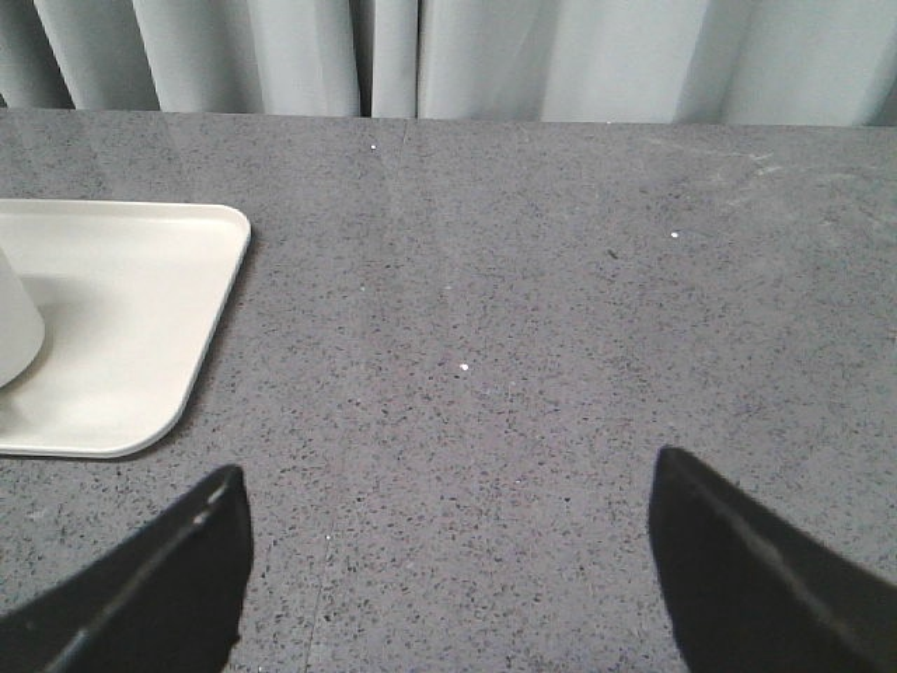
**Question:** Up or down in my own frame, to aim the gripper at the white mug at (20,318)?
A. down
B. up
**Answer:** A.

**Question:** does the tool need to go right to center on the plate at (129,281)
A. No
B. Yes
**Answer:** A.

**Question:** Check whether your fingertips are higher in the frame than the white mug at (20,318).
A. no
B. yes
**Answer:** A.

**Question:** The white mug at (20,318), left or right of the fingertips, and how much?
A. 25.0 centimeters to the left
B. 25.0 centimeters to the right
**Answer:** A.

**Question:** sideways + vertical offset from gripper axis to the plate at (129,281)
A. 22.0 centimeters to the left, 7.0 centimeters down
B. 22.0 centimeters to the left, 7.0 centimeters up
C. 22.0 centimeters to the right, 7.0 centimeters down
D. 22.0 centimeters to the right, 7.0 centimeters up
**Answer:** A.

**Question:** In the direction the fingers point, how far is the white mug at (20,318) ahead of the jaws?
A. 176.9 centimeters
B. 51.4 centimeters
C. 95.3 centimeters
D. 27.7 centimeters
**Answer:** D.

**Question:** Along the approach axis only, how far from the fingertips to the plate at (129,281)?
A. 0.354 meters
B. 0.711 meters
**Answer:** A.

